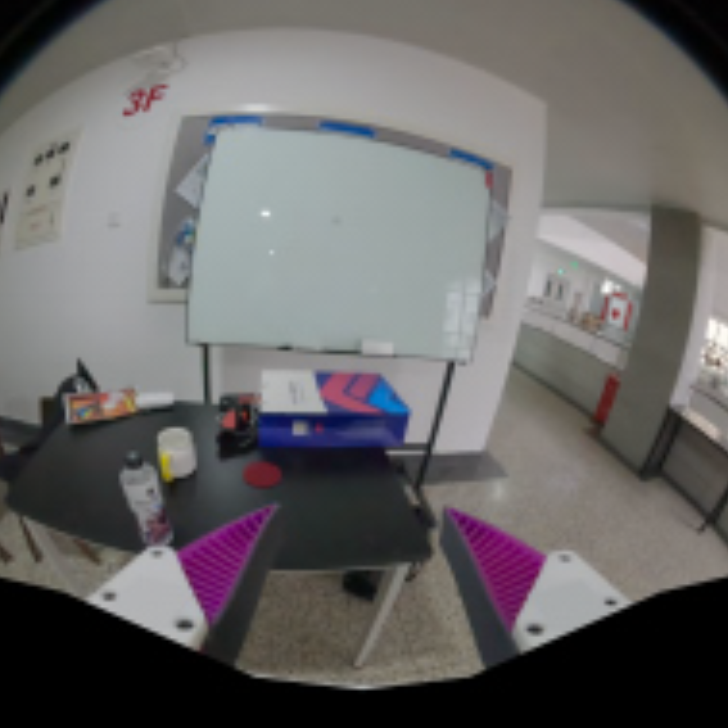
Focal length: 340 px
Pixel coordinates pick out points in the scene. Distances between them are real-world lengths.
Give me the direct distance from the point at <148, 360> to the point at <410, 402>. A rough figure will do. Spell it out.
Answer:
One hundred fifty-five centimetres
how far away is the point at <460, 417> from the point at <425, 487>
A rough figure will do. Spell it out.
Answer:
Fifty-two centimetres
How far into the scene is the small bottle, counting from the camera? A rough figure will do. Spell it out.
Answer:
Forty-two centimetres
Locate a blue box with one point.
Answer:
<337, 425>
